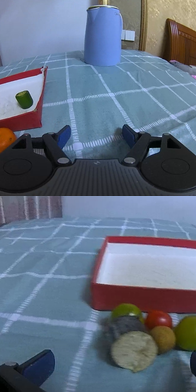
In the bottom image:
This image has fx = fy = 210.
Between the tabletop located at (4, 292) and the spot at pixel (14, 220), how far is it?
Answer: 939 millimeters or so.
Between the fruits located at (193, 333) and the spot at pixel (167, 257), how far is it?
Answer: 228 millimeters or so.
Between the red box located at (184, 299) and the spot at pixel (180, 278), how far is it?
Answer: 91 millimeters or so.
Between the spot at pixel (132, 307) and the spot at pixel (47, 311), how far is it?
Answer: 102 millimeters or so.
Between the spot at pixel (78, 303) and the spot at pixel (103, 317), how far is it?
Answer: 40 millimeters or so.
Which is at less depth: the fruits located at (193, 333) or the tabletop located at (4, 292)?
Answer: The fruits is closer.
